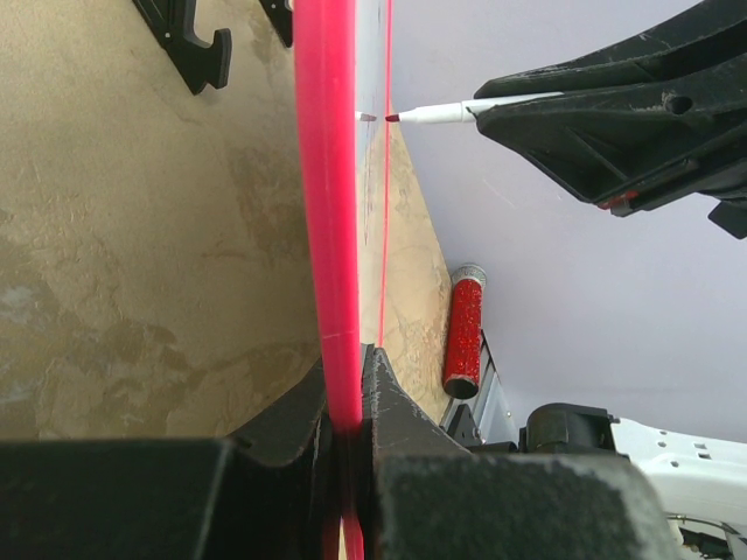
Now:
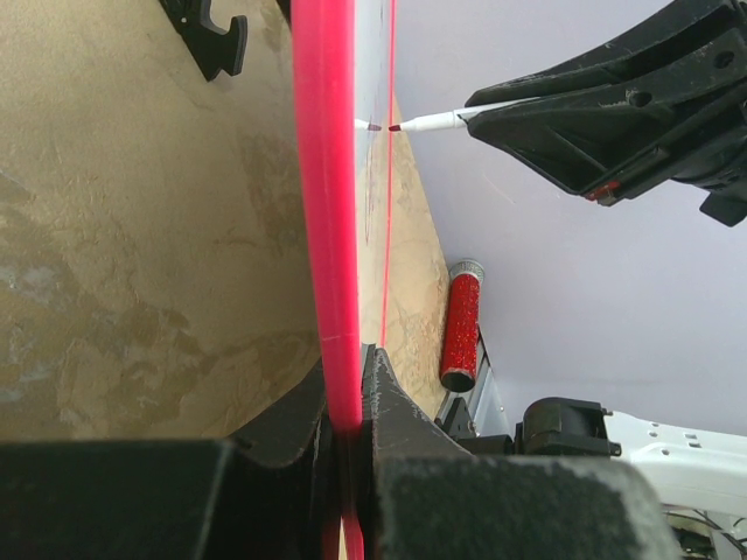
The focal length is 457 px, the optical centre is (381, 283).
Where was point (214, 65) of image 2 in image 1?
[199, 79]
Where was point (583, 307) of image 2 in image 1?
[587, 309]
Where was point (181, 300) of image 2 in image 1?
[167, 315]
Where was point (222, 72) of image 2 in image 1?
[208, 86]
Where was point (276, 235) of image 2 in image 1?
[267, 246]
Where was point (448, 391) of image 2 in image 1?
[452, 398]
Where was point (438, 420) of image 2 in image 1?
[441, 428]
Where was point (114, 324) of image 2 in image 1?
[97, 342]
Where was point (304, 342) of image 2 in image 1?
[297, 353]
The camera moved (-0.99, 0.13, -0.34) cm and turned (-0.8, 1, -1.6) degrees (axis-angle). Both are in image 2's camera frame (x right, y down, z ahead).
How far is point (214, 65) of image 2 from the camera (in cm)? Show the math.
Same point in image 1: (199, 79)
Lens distortion: small
Without the rotation = (199, 79) rotated by (0.8, -1, 1.6) degrees = (194, 65)
Parallax in x = 194 - 214 = -20 px
Pixels from centre = 194 - 381 = -187 px
Depth = (focal length × move right - pixels from centre × move ahead) / parallax = (457 × (-0.99) - (-187) × (-0.34)) / (-20) = (-452.43 - 63.58) / (-20) = -516.01 / (-20) = 25.8 cm
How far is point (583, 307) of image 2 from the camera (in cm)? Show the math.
Same point in image 1: (587, 309)
Lens distortion: small
Without the rotation = (587, 309) rotated by (0.8, -1, 1.6) degrees = (577, 308)
Parallax in x = 577 - 583 = -6 px, too small to triangulate
Depth ≈ 65.7 cm
